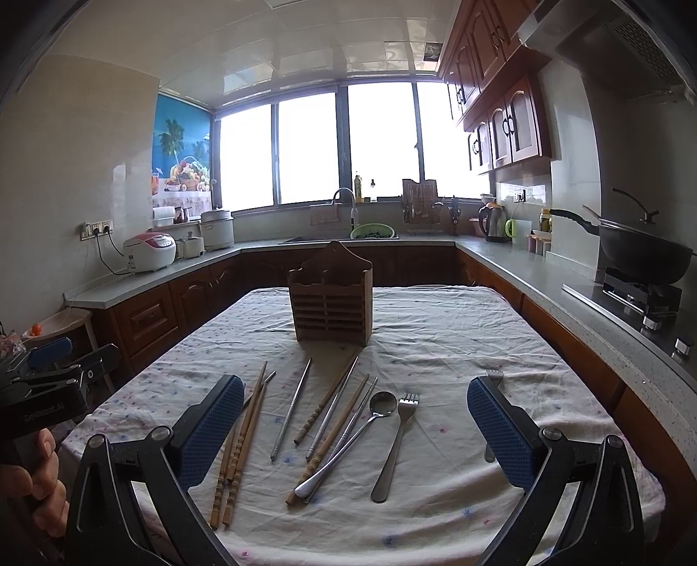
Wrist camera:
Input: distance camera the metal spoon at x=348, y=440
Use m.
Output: The camera is separated from the metal spoon at x=348, y=440 by 0.28 meters.
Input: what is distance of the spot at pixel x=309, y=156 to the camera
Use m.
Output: Along the camera's viewing axis, the spot at pixel x=309, y=156 is 2.21 meters out.
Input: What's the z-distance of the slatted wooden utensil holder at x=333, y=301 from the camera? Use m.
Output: The slatted wooden utensil holder at x=333, y=301 appears at a camera distance of 0.48 meters.
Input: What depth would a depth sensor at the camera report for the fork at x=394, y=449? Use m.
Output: Seen from the camera, the fork at x=394, y=449 lies at a depth of 0.26 meters.
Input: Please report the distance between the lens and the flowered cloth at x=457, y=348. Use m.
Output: From where the picture was taken, the flowered cloth at x=457, y=348 is about 0.46 meters away.
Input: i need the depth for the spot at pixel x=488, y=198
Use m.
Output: The spot at pixel x=488, y=198 lies at roughly 1.94 meters from the camera.
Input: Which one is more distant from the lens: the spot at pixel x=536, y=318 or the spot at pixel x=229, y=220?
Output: Seen from the camera, of the spot at pixel x=536, y=318 and the spot at pixel x=229, y=220 the further one is the spot at pixel x=229, y=220.
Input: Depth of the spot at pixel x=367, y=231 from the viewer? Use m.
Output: The camera depth at the spot at pixel x=367, y=231 is 1.96 meters.
